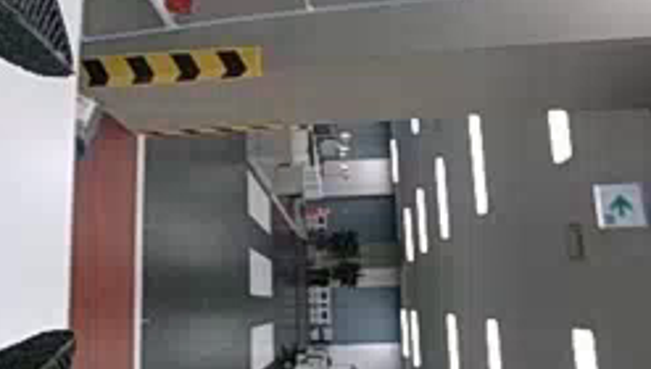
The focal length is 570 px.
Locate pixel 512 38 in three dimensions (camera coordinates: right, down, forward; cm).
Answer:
(70.4, -55.2, 221.9)

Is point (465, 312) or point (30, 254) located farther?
point (465, 312)

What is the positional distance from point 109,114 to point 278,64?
969 mm

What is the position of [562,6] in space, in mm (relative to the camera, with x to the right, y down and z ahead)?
(896, -674, 2235)

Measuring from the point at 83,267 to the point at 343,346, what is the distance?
10.527 meters

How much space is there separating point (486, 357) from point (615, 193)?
4056mm

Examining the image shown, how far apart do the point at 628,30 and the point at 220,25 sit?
155.5 cm

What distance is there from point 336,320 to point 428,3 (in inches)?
423.97

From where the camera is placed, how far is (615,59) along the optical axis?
93.71 inches

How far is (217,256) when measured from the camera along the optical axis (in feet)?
16.479

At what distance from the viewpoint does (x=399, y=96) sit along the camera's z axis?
265.0cm

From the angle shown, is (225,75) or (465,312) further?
(465,312)

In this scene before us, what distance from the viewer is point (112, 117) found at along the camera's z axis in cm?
274.3

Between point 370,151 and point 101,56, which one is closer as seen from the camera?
point 101,56

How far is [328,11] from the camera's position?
2279 mm

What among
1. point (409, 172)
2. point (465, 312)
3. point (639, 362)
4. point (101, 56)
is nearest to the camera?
point (101, 56)

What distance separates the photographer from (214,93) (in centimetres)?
251.8

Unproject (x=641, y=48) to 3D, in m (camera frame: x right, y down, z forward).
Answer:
(1.217, -0.523, 2.283)

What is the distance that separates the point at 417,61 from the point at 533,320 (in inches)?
134.43

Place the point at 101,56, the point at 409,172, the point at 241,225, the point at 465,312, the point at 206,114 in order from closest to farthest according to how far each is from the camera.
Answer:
1. the point at 101,56
2. the point at 206,114
3. the point at 241,225
4. the point at 465,312
5. the point at 409,172

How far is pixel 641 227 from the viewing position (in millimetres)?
3138

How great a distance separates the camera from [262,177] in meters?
7.834

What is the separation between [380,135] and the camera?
41.927ft
